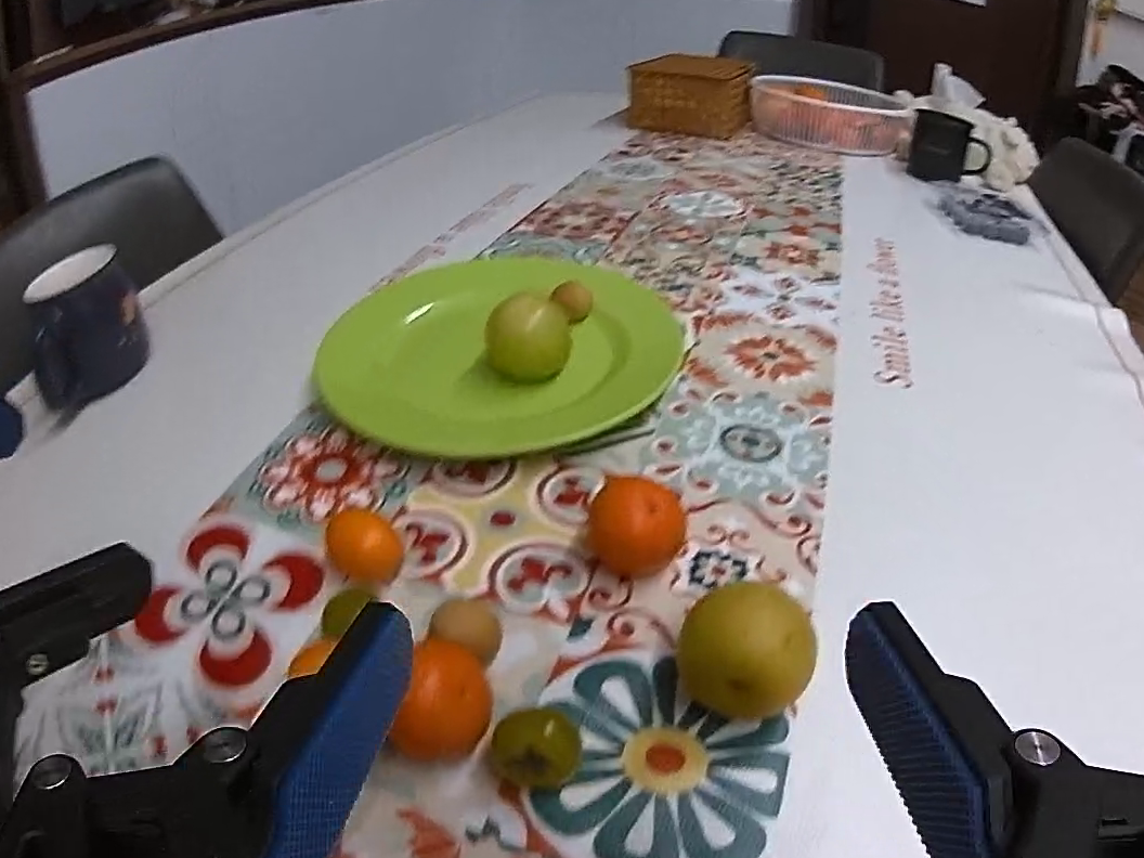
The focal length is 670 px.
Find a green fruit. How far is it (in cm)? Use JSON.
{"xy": [525, 340], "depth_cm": 35.9}
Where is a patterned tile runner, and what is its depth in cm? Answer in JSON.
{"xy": [707, 351], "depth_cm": 41.6}
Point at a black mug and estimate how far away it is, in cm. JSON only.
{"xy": [943, 145], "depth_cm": 76.5}
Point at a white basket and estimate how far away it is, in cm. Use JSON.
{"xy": [827, 113], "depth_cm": 84.2}
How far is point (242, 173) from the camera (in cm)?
107.0
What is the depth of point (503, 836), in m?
0.183
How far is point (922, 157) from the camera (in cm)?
78.8
